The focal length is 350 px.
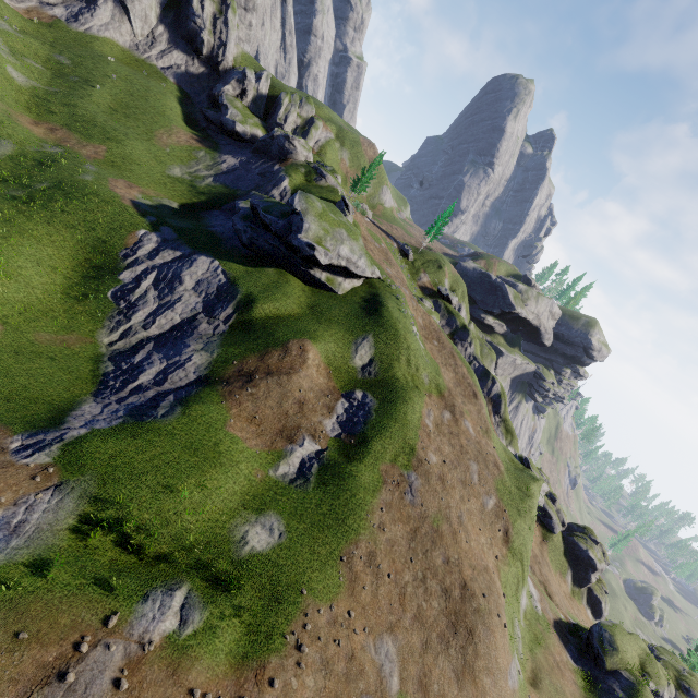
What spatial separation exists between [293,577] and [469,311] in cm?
6179

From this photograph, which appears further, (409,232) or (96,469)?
(409,232)

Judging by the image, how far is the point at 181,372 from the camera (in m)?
25.1

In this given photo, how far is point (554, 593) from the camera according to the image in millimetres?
36031

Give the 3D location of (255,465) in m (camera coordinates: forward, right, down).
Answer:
(20.66, -5.52, 6.87)

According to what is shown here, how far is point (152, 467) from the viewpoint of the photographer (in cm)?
1723

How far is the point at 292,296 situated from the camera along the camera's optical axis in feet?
110

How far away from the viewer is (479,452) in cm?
3148

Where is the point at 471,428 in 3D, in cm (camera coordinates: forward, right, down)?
(3394, 1193, 769)

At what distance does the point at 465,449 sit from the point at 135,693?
85.3ft

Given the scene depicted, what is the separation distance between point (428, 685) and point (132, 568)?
557 inches

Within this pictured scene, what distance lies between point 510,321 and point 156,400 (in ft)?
227

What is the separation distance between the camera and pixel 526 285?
240 ft

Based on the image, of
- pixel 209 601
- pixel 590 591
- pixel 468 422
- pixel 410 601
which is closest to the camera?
pixel 209 601

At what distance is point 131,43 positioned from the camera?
53094 millimetres

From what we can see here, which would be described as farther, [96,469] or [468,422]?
[468,422]

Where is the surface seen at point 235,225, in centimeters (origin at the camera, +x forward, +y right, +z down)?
(3741, -1222, -1327)

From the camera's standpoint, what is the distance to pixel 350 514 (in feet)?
66.3

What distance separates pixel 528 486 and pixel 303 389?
73.5 ft

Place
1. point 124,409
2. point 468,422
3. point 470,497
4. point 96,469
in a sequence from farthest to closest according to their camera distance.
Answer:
1. point 468,422
2. point 470,497
3. point 124,409
4. point 96,469

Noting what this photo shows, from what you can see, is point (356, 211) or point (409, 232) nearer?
point (356, 211)

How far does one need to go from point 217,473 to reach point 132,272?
21857mm

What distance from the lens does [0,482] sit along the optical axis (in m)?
14.1
